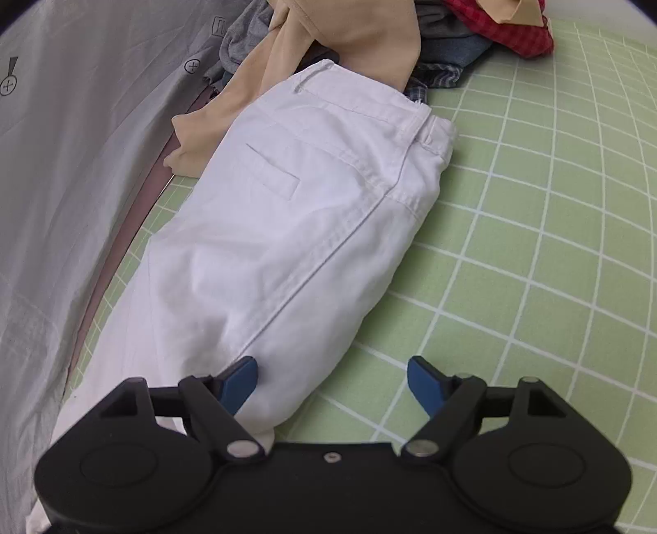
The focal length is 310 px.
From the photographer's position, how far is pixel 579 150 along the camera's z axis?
17.1 cm

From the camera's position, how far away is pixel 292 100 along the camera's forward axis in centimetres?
21.6

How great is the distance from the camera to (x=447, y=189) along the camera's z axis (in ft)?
0.667

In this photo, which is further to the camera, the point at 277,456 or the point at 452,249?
the point at 452,249

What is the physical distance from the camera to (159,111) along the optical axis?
334 millimetres

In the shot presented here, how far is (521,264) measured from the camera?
0.532ft

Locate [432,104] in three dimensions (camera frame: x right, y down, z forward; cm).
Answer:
(9.3, -17.4, 24.7)

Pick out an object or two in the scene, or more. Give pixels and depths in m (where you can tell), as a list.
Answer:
- grey printed sheet [61, 164]
- mat [534, 246]: 0.163 m
- beige garment [361, 37]: 0.218 m
- trousers [296, 229]

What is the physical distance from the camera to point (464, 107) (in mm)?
231

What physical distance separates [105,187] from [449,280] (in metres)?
0.435

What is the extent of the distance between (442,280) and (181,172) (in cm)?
35.6

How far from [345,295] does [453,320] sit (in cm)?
6.9

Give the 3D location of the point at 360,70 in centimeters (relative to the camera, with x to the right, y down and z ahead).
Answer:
(2.4, -21.0, 24.5)

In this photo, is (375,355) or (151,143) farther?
(151,143)

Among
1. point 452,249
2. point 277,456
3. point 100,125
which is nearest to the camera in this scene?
point 277,456

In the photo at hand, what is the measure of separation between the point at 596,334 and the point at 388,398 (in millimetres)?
131

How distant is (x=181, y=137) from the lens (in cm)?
30.3

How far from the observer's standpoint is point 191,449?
52 mm
